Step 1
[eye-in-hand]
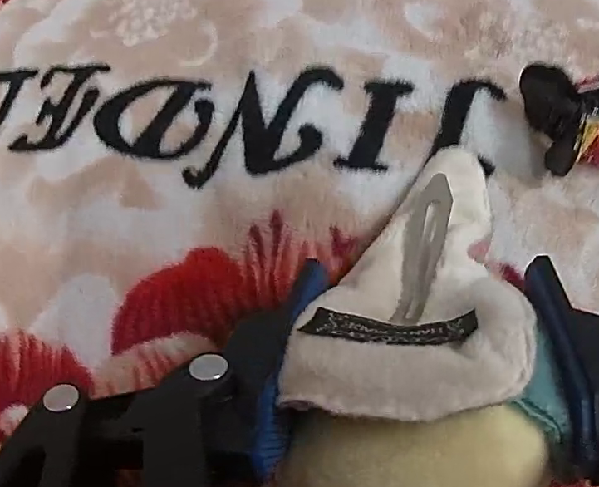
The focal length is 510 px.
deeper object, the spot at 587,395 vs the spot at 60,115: The spot at 60,115.
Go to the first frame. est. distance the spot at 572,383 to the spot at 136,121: 17.3 cm.
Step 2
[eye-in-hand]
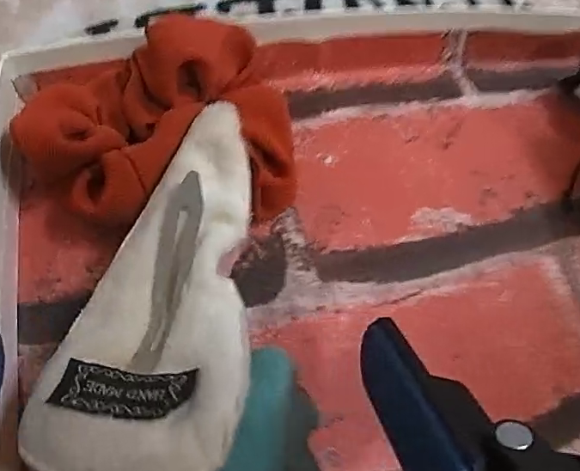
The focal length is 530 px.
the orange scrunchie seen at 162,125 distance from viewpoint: 16.2 cm.
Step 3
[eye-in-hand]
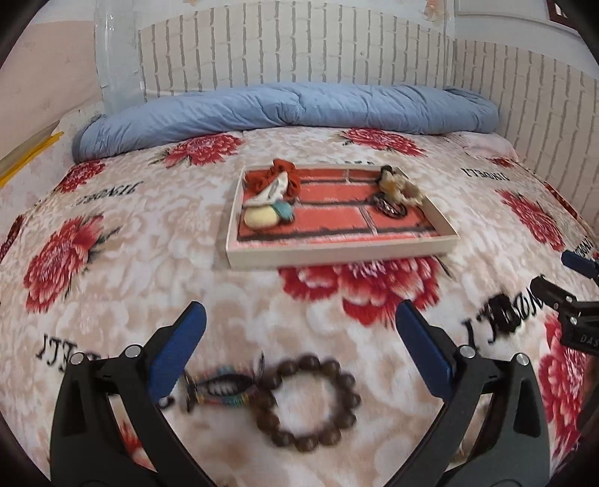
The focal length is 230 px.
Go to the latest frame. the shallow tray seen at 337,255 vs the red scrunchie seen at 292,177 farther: The red scrunchie.
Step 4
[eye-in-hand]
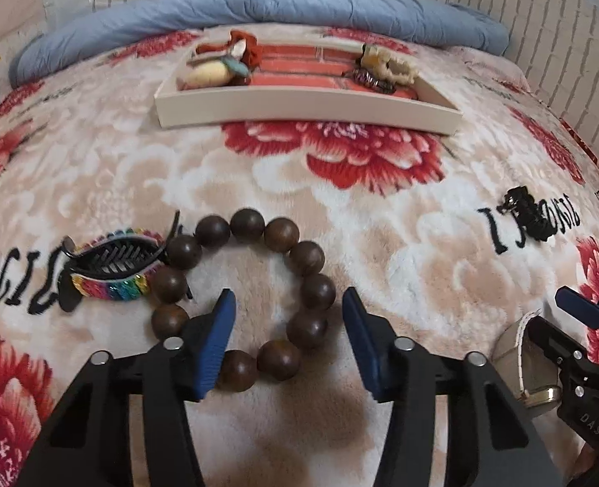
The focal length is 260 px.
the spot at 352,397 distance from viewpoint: 10.1 cm.
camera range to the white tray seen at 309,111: 21.5 cm.
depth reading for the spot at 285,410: 9.7 cm.
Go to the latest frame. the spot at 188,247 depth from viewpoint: 12.2 cm.
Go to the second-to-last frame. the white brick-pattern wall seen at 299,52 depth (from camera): 88.9 cm.
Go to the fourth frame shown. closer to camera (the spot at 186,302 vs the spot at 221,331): The spot at 221,331.
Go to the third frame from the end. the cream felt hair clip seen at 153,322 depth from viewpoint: 12.8 cm.
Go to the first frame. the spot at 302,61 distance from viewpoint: 20.0 cm.
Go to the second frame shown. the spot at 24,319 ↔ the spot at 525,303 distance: 17.3 cm.
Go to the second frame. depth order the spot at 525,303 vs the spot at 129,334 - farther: The spot at 525,303.
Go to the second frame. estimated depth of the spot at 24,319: 15.4 cm.
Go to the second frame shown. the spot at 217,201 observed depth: 14.7 cm.
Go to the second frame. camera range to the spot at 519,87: 24.8 cm.
